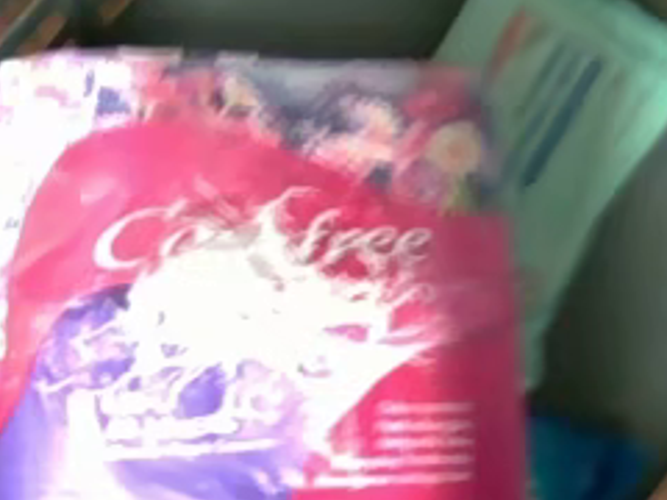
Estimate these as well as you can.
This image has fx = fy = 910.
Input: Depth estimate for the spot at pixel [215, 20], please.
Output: About 11.4 in
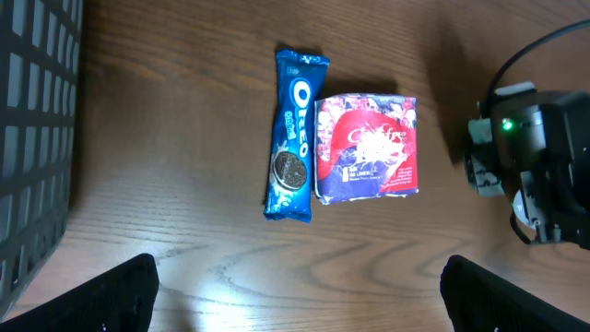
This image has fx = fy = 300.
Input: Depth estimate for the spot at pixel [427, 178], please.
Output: About 17.6 in
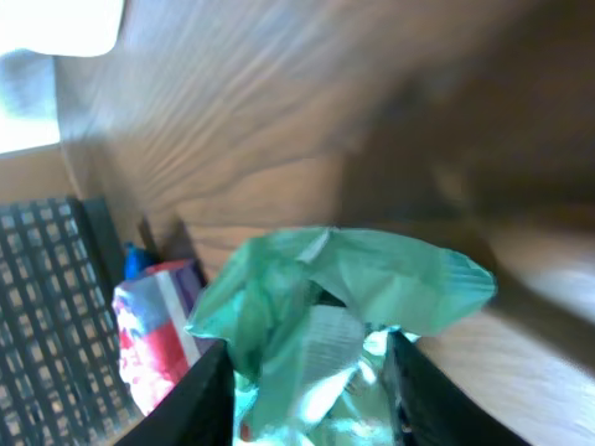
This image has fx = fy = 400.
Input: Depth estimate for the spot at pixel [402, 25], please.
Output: About 3.5 in
